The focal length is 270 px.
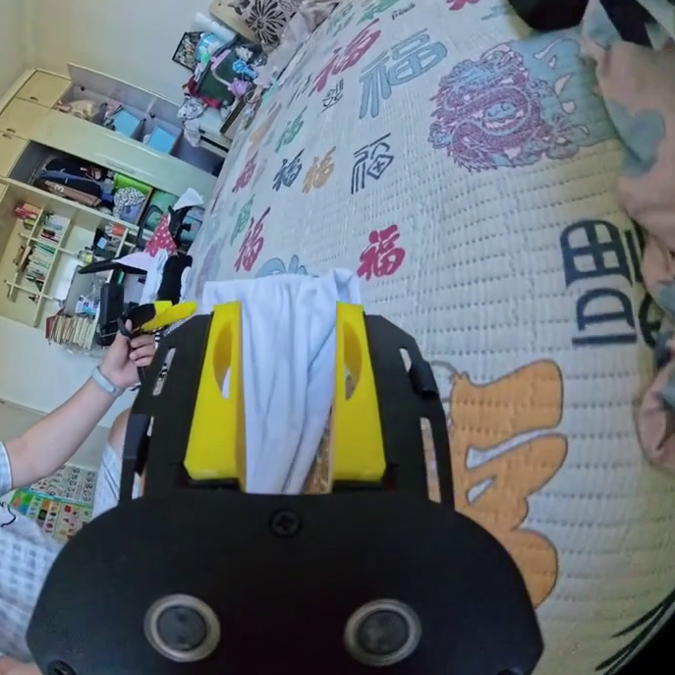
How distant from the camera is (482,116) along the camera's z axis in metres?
0.144

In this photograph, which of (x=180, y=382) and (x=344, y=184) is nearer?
(x=180, y=382)

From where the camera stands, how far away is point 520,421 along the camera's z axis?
107 millimetres

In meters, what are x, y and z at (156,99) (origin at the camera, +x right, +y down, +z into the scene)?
(-1.482, -2.055, 1.464)

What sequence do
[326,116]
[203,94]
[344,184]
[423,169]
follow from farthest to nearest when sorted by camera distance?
1. [203,94]
2. [326,116]
3. [344,184]
4. [423,169]

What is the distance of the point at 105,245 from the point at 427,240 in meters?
2.717

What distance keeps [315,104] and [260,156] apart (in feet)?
0.687

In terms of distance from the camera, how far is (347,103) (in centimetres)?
28.6

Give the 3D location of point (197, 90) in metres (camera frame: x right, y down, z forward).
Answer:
(-0.873, -1.659, 1.220)

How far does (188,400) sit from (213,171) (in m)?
2.989

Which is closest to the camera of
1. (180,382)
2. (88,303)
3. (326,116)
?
(180,382)

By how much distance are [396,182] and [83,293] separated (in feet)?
9.055

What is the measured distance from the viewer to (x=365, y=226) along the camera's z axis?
0.696 feet

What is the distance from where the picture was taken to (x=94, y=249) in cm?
175.0

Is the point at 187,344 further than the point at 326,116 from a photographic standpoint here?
No

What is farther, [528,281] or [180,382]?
[528,281]

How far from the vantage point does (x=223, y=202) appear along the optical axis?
25.03 inches

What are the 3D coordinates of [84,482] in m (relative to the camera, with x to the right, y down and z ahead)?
(-1.628, 1.041, 1.190)

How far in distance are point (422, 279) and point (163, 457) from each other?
158mm

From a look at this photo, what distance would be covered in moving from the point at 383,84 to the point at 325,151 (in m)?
0.110

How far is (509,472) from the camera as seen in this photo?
103 mm

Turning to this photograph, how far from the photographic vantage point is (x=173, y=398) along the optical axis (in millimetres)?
71

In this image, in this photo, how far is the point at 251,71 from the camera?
105.5 centimetres
